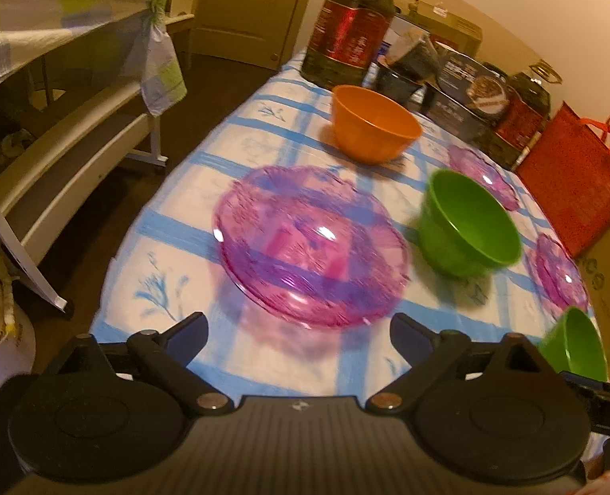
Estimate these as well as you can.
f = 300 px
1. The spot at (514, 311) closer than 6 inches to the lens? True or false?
false
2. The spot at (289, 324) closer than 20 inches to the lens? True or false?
true
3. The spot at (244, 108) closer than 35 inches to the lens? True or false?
true
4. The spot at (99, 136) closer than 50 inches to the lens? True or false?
true
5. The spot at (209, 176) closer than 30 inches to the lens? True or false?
true
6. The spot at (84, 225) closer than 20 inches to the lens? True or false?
false
